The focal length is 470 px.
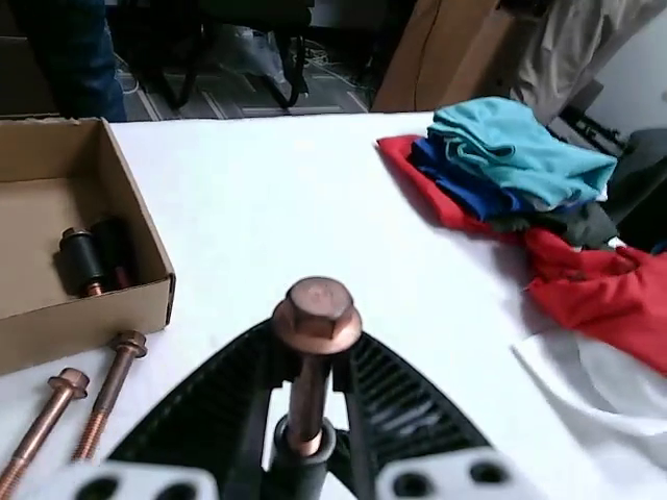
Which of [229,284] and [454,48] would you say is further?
[454,48]

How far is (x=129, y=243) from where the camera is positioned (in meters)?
0.311

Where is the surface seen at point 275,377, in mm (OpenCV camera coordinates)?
(-14, 30, 111)

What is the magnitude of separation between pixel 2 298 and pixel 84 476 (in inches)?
10.02

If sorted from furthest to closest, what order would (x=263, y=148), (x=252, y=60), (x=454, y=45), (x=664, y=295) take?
1. (x=252, y=60)
2. (x=454, y=45)
3. (x=263, y=148)
4. (x=664, y=295)

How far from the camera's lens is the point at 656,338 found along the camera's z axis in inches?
13.59

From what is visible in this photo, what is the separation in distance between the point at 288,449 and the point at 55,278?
233 millimetres

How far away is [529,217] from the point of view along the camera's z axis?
46.1cm

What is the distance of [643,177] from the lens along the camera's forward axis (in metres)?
1.876

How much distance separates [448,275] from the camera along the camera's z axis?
0.416 m

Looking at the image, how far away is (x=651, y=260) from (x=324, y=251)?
272 mm

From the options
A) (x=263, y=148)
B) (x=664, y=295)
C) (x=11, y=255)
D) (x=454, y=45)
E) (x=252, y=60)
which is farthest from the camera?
(x=252, y=60)

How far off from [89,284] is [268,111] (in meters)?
1.872

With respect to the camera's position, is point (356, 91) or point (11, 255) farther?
point (356, 91)

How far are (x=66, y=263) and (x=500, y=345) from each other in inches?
12.62

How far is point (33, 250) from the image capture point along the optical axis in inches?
11.94

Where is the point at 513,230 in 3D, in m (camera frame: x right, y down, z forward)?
(0.176, -0.019, 0.461)

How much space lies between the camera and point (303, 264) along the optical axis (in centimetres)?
37.1

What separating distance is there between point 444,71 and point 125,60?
1.342 m

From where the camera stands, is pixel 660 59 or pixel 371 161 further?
pixel 660 59

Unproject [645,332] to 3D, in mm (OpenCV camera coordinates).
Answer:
(230, 61, 348)

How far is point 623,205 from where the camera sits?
1.771 meters

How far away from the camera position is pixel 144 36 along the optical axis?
2151mm
